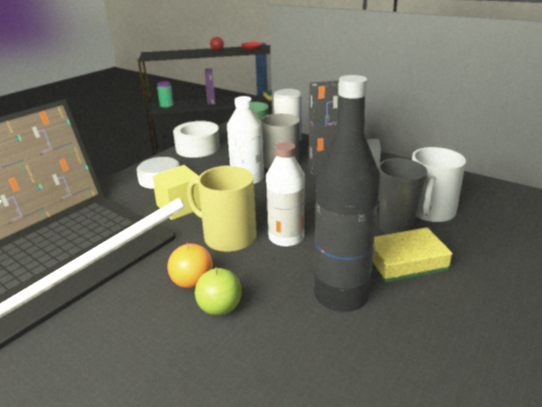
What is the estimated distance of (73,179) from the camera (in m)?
0.81

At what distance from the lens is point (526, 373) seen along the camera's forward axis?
0.51m

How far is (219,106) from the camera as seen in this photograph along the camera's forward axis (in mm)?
2380

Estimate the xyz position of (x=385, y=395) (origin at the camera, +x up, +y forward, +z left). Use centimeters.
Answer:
(-20.5, 49.5, -12.2)

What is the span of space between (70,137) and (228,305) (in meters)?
0.46

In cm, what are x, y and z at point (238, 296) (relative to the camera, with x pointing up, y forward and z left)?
(-11.9, 58.8, 4.2)

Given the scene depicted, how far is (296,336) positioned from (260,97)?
2.08 metres

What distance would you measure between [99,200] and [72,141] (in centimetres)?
12.0

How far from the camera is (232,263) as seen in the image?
0.69 m

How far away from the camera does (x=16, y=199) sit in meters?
0.74

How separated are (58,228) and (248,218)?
328 mm

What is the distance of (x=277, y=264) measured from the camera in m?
0.69

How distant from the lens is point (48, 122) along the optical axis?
30.54 inches

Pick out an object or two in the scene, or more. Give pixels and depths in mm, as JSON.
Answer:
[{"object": "cup", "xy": [400, 193], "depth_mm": 687}, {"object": "cube", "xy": [175, 188], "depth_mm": 782}, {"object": "sponge", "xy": [409, 255], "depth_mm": 646}, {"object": "bottle", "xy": [246, 139], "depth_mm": 857}]

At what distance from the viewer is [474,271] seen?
660 millimetres
